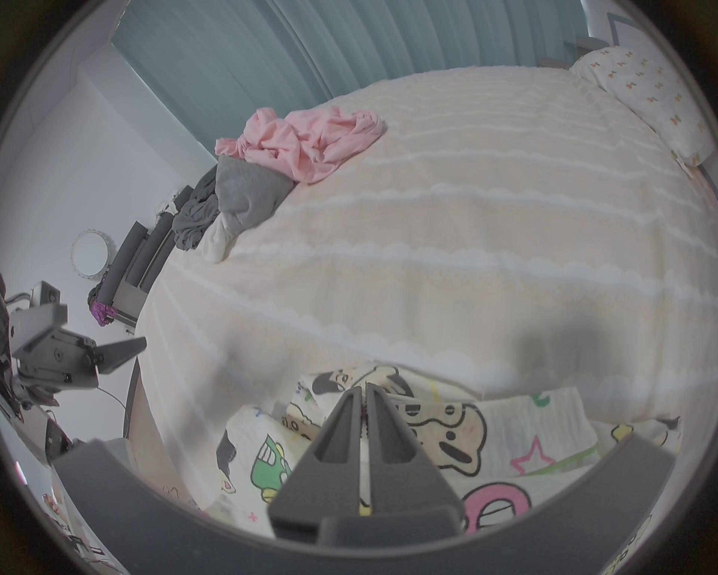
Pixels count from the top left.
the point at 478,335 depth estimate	4.3 in
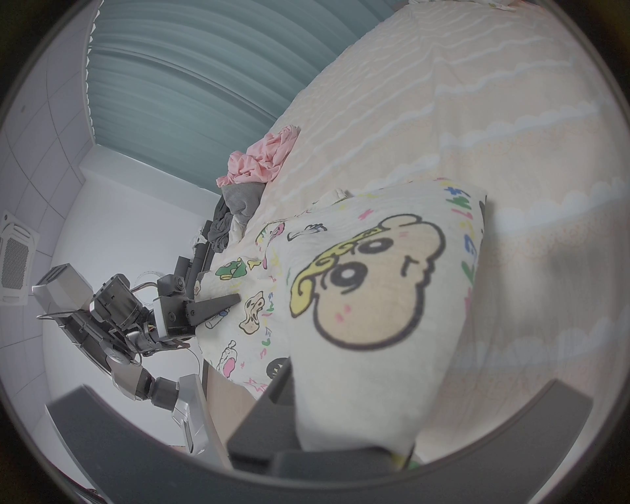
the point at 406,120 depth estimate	5.9 in
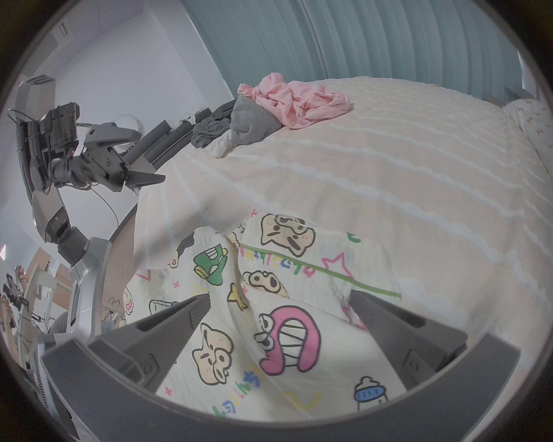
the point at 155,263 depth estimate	8.9 in
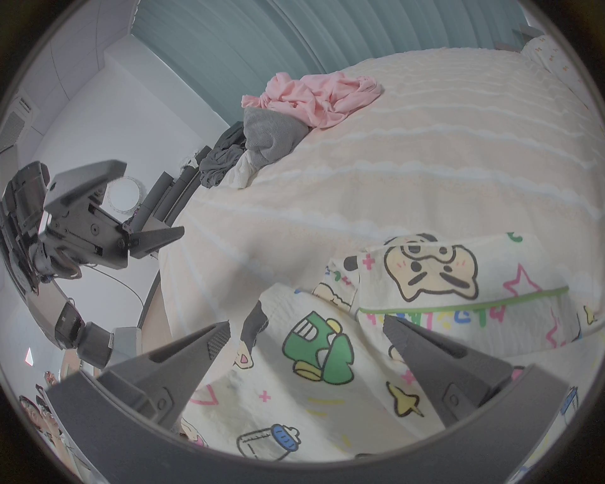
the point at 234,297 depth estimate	7.5 in
